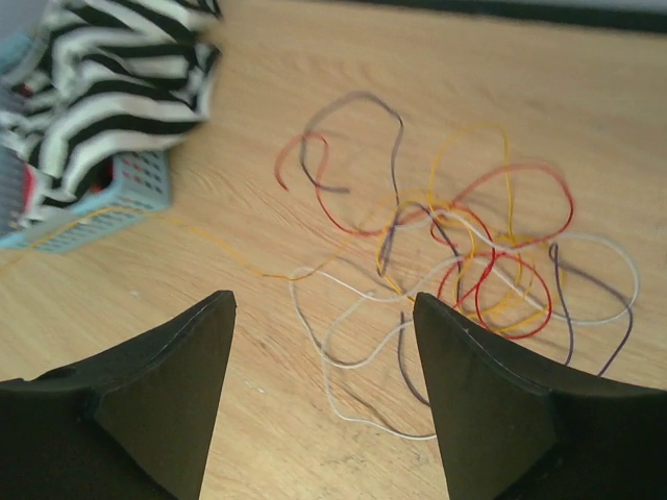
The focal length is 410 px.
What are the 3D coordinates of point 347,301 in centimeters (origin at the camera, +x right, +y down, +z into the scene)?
(1.1, 4.4, 37.1)

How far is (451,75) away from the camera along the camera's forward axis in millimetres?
381

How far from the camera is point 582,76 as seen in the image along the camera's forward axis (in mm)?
336

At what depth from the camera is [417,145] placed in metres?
0.38

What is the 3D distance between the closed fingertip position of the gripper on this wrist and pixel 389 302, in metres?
0.21

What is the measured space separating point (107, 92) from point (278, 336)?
301mm

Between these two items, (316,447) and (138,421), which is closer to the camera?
(138,421)

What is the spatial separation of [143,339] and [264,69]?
44.6 centimetres

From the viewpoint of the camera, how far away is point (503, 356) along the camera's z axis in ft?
0.28

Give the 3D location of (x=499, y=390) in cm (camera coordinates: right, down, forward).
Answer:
(3.0, 2.5, 7.3)

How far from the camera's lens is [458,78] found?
0.38 meters

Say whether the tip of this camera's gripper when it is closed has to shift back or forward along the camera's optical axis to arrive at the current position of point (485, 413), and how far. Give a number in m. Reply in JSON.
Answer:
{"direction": "back", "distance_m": 0.068}

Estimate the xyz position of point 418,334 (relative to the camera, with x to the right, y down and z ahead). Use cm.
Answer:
(3.0, 3.0, 14.8)

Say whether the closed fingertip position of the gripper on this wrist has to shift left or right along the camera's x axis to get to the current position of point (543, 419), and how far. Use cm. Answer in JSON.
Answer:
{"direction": "right", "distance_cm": 3.5}

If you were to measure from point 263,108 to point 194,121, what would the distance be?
0.09m

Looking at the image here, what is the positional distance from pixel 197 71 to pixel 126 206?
0.19 meters

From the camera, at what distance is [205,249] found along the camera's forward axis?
1.464ft

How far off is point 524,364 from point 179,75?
52.6 cm

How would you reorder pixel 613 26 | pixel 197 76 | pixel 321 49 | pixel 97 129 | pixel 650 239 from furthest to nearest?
1. pixel 197 76
2. pixel 321 49
3. pixel 97 129
4. pixel 613 26
5. pixel 650 239

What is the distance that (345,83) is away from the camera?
426 mm

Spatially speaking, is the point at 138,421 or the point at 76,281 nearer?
the point at 138,421

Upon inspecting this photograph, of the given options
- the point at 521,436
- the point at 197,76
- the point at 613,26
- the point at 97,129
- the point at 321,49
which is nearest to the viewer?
the point at 521,436

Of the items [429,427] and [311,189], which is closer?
[429,427]

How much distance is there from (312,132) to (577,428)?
0.41 meters

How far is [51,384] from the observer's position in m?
0.06

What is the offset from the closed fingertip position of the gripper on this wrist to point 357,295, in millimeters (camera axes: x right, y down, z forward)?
(26, 20, 220)

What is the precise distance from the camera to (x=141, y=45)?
1.491ft
